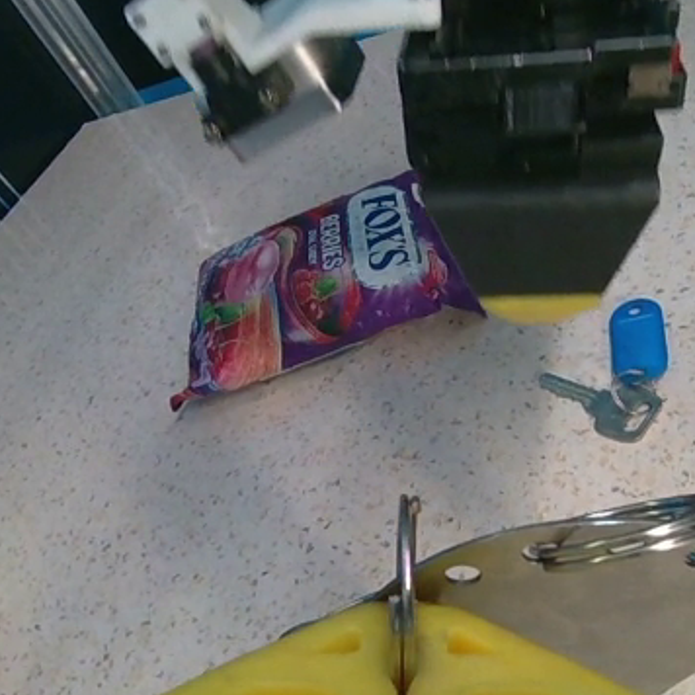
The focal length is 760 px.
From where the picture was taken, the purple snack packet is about 0.375 metres away.
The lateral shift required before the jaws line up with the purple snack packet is 0.024 metres left.
